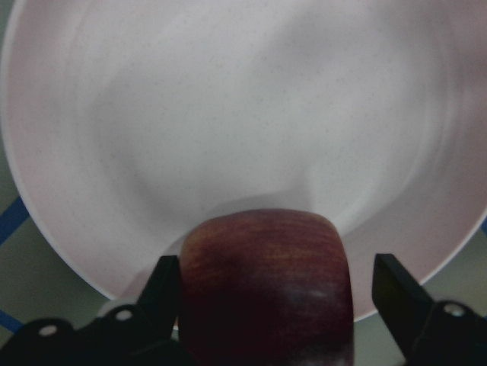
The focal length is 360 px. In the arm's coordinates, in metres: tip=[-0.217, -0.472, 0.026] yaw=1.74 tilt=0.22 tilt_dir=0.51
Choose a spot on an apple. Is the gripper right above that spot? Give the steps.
Apple: at (266, 293)
Where the gripper would land: (275, 268)
Offset right in the picture: about -0.008 m
Offset up in the picture: about 0.019 m, after correcting for the viewing angle (in raw pixels, the point is below the landing spot)
Picture right, in the arm's axes = (cos(yaw), sin(yaw)) = (cos(1.74), sin(1.74)) = (-0.168, 0.986)
Picture up, in the arm's axes = (-sin(yaw), cos(yaw)) = (-0.986, -0.168)
Move = offset right * picture right + offset up * picture up = -0.008 * (-0.168, 0.986) + 0.019 * (-0.986, -0.168) = (-0.017, -0.011) m
Target = tip + move = (-0.217, -0.472) + (-0.017, -0.011) = (-0.234, -0.483) m
Length of the move = sqrt((-0.017)^2 + (-0.011)^2) = 0.02025 m
Lined up (within 0.02 m)? 0.02025 >= 0.02, so no
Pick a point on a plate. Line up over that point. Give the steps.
Plate: at (157, 117)
Where the gripper would land: (275, 268)
Offset right in the picture: about -0.048 m
Offset up in the picture: about 0.064 m
Picture right, in the arm's axes = (cos(yaw), sin(yaw)) = (cos(1.74), sin(1.74)) = (-0.168, 0.986)
Picture up, in the arm's axes = (-sin(yaw), cos(yaw)) = (-0.986, -0.168)
Move = offset right * picture right + offset up * picture up = -0.048 * (-0.168, 0.986) + 0.064 * (-0.986, -0.168) = (-0.055, -0.058) m
Target = tip + move = (-0.217, -0.472) + (-0.055, -0.058) = (-0.272, -0.530) m
Length of the move = sqrt((-0.055)^2 + (-0.058)^2) = 0.080 m
Lined up before moving (within 0.02 m)? 0.080 >= 0.02, so no
